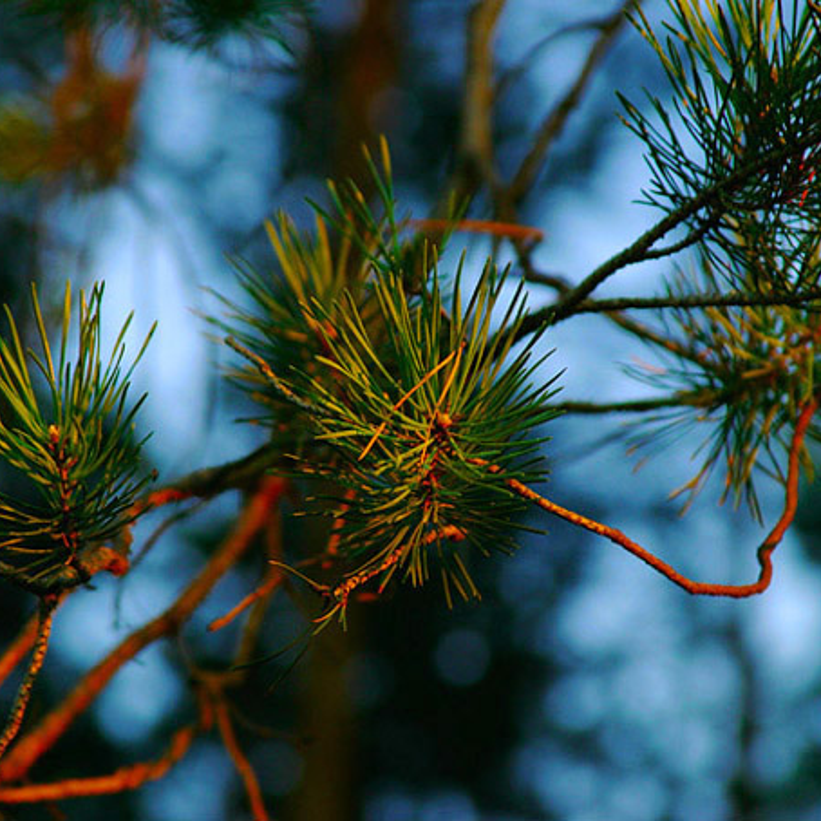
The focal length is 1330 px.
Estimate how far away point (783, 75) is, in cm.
38.1
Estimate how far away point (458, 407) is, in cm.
38.9
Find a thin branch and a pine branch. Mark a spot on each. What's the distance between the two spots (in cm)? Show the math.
Thin branch: pixel (689, 212), depth ~ 38.0 cm
Pine branch: pixel (670, 568), depth ~ 39.0 cm
Gap across the image ~ 10.3 cm
Depth gap = 39.0 - 38.0 = 1.0 cm
Distance = sqrt(gap across the image**2 + depth gap**2) = sqrt(10.3**2 + 1.0**2) = 10.3 cm
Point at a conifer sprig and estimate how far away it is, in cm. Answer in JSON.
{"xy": [396, 391], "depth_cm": 40.5}
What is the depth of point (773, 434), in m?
0.557
